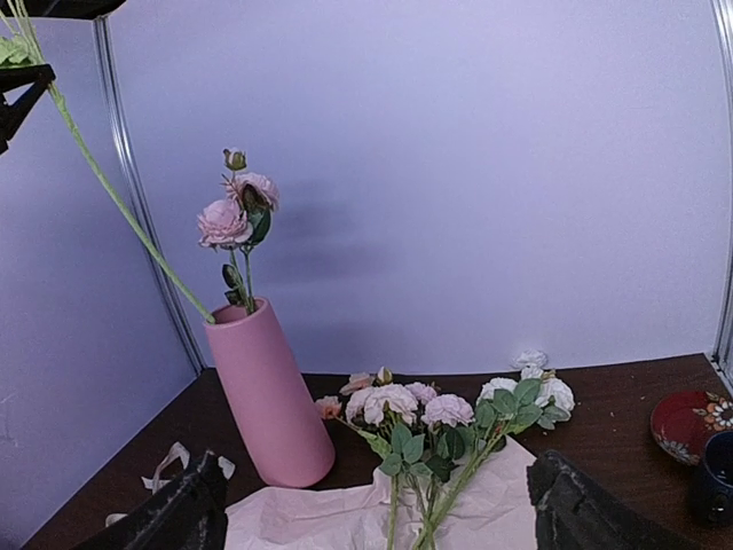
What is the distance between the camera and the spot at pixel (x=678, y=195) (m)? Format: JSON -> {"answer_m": 0.473}
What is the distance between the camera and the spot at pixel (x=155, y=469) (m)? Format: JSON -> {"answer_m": 0.565}
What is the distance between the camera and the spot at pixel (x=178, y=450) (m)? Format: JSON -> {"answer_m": 0.582}
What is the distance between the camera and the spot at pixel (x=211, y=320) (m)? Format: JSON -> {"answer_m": 0.454}
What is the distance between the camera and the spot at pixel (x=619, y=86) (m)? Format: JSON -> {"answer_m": 0.453}
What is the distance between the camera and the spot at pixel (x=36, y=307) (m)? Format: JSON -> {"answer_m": 0.549}
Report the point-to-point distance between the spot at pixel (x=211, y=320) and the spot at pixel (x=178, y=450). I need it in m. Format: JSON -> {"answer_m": 0.322}
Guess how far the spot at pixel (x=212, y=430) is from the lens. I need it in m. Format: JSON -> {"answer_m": 0.662}
